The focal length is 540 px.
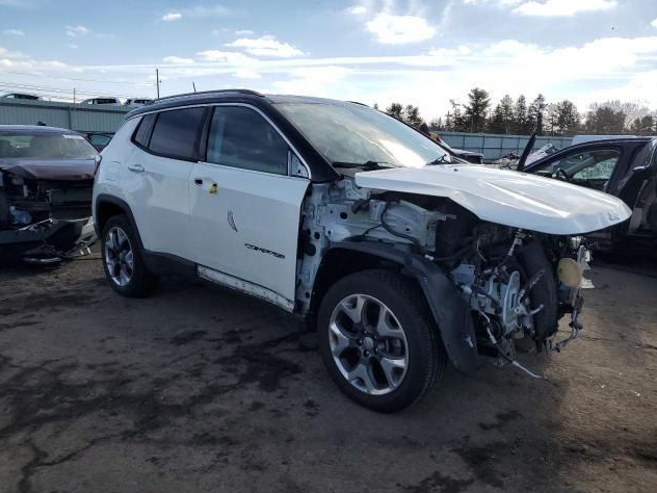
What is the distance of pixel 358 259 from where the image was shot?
3.45 metres

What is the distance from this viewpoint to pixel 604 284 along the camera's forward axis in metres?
6.28

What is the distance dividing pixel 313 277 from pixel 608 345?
8.65 feet

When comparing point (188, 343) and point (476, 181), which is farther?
point (188, 343)

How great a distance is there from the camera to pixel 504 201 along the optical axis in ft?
9.15

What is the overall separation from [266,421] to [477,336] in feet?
4.38

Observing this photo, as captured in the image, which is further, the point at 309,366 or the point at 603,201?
the point at 309,366

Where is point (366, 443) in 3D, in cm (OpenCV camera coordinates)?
(21, 109, 297)

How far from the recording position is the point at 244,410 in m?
3.32

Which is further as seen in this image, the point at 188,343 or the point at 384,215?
the point at 188,343

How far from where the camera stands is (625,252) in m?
6.87

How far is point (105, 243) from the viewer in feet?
18.4

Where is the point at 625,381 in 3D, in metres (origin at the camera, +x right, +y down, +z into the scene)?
(2.10, 0.95, 3.81)

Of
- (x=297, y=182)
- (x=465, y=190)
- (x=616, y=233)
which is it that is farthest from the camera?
(x=616, y=233)

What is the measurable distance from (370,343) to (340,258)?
1.90 feet

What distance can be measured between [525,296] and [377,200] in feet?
3.55

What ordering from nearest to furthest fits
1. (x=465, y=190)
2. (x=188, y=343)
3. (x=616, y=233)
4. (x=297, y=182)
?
(x=465, y=190) < (x=297, y=182) < (x=188, y=343) < (x=616, y=233)

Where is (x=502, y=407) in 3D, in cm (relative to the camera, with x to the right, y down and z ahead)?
(111, 102, 341)

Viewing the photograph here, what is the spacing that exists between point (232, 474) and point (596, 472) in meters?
1.85

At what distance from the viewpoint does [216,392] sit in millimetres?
3542

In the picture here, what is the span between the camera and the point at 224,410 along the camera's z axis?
3.32 meters

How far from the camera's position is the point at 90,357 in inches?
160

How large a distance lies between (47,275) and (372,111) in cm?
438
